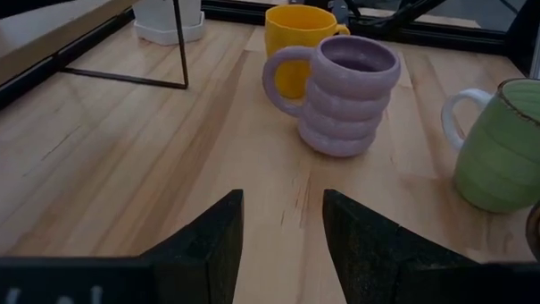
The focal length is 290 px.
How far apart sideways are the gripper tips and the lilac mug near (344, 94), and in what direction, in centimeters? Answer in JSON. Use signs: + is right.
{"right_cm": 6.4}
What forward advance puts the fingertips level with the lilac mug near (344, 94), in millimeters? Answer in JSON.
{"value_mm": 167}
